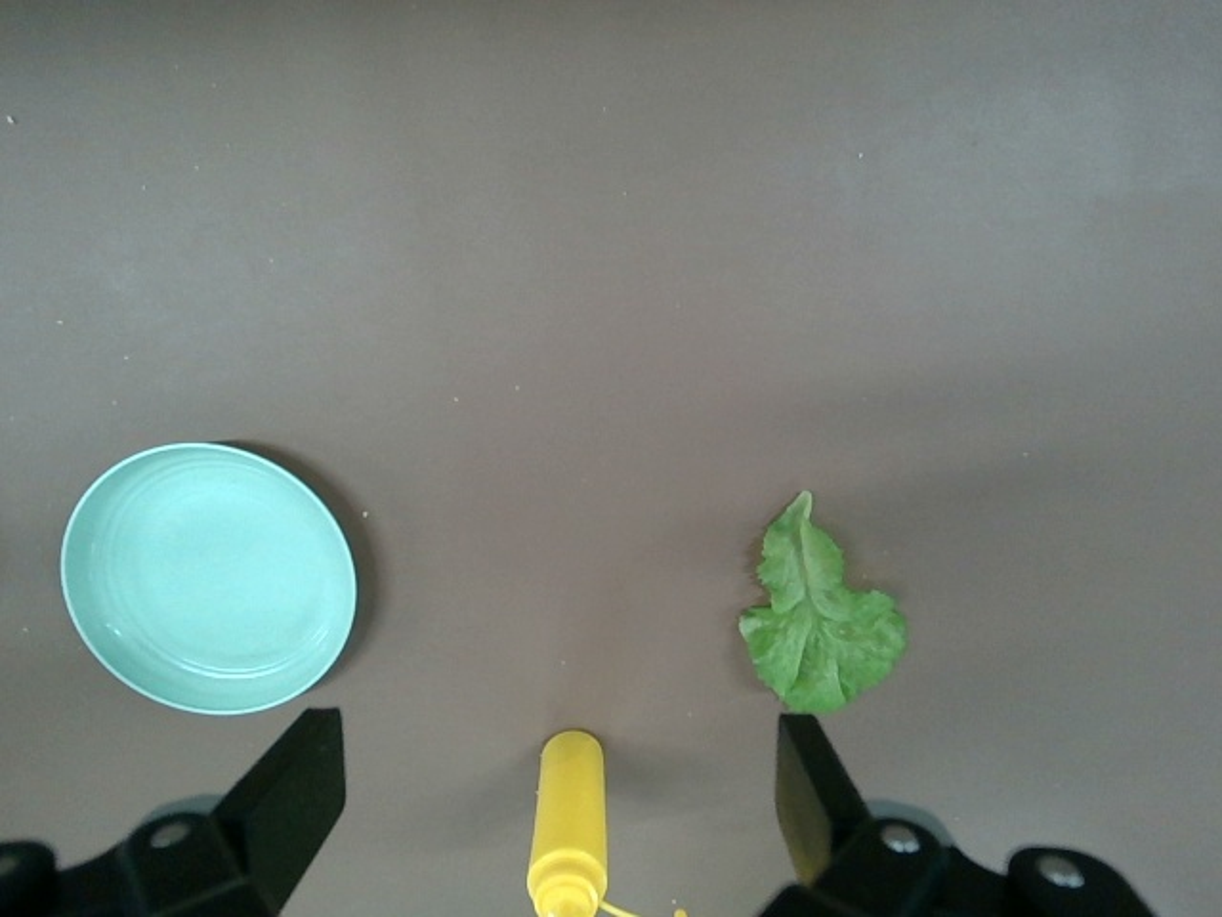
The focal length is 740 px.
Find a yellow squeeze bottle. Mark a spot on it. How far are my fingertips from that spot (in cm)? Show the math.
Where the fingertips would meet: pixel (567, 731), depth: about 16.4 cm
Yellow squeeze bottle: pixel (566, 877), depth: about 42.5 cm
Ahead = object depth - fingertip depth = 42.5 - 16.4 = 26.1 cm
Right of the fingertips: about -1.8 cm
Down from the fingertips: about 18.1 cm
Total distance = sqrt(ahead^2 + right^2 + down^2) = sqrt(26.1^2 + (-1.8)^2 + 18.1^2) = 31.8 cm
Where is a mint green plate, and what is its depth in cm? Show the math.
Location: (210, 574)
Opposite edges: (62, 578), (354, 578)
Apparent span = 354 - 62 = 292 px
True span: about 19.8 cm
Distance = focal length * true span / apparent span = 740 * 19.8 / 292 = 50.2 cm
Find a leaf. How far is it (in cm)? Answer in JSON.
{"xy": [825, 640], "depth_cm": 55.1}
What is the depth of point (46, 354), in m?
0.495
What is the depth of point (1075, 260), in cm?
51.0
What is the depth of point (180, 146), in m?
0.471
